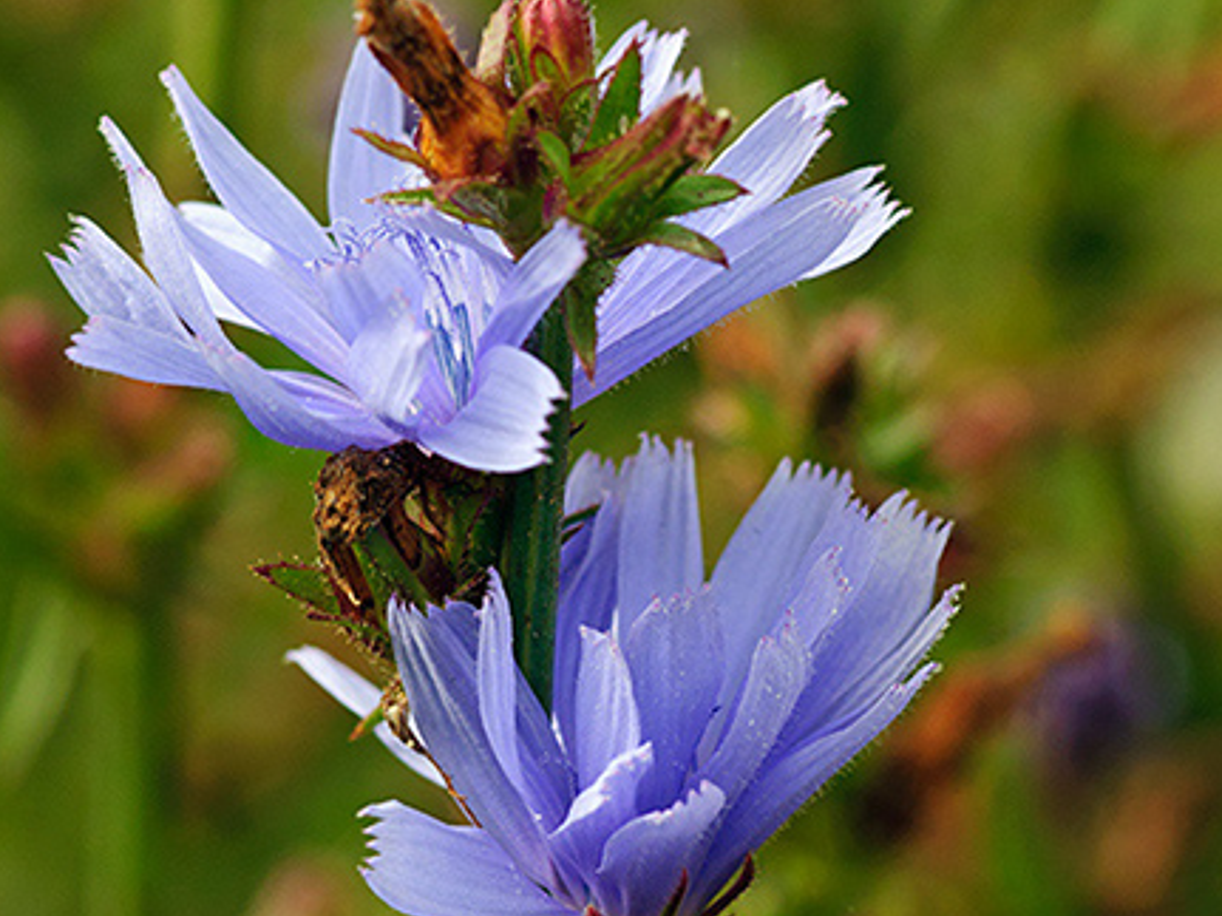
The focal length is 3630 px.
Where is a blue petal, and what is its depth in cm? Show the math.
Position in the image: (718, 290)
Opposite edges: (576, 372), (869, 197)
Span in pixels = √((869 − 576)² + (372 − 197)²) = 341 px
Physical span ≈ 1.6 cm
Depth = focal length × physical span ÷ span in pixels = 3630 × 1.6 ÷ 341 = 17.0 cm
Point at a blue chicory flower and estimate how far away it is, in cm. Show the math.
Position in the image: (429, 279)
Opposite edges: (89, 313), (900, 211)
Span in pixels = √((900 − 89)² + (313 − 211)²) = 817 px
Physical span ≈ 3.7 cm
Depth = focal length × physical span ÷ span in pixels = 3630 × 3.7 ÷ 817 = 16.4 cm
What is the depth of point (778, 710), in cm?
16.4
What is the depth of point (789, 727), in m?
0.168
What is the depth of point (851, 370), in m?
0.251
